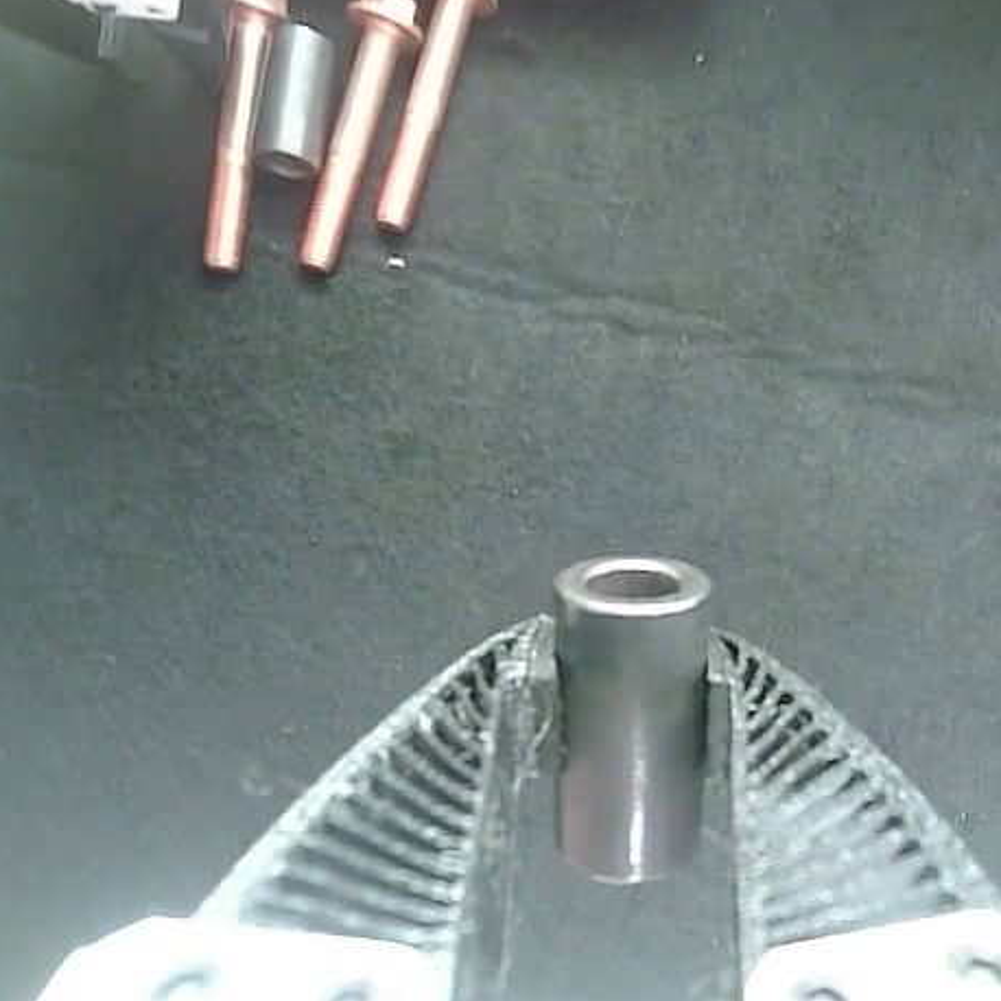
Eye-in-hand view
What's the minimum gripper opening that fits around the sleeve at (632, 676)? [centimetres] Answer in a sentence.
The sleeve at (632, 676) is roughly 1.8 cm across.
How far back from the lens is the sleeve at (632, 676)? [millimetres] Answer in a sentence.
Relative to the camera, the sleeve at (632, 676) sits at a depth of 120 mm.
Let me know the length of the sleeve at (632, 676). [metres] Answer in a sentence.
Physically, the sleeve at (632, 676) is about 0.041 m in length.
